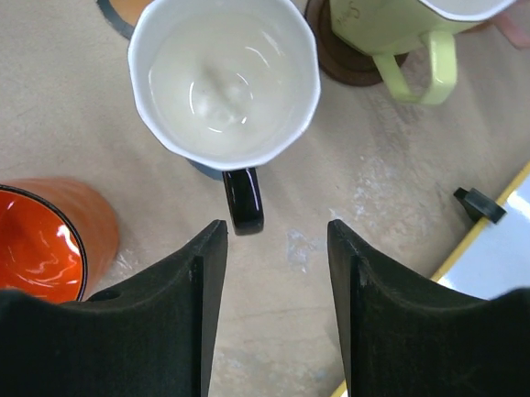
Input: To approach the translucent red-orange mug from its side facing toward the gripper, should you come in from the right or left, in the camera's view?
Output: right
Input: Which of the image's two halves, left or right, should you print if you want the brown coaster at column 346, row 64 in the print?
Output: right
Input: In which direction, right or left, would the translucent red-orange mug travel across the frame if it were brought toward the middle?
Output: right
